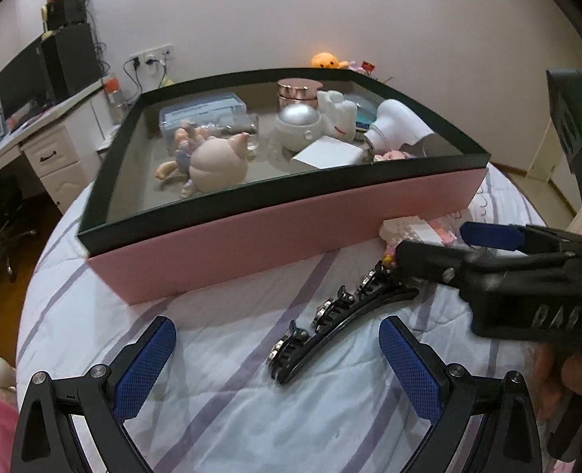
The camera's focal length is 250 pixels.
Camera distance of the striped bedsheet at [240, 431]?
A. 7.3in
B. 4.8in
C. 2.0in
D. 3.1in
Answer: D
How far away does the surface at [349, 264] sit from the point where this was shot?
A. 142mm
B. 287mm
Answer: A
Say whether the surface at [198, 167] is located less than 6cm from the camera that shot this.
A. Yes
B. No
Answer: B
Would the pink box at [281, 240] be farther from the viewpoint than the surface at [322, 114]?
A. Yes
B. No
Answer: B
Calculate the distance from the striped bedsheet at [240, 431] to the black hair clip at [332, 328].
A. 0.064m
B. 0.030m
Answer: A
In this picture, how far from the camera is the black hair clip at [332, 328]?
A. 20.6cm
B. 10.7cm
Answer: B
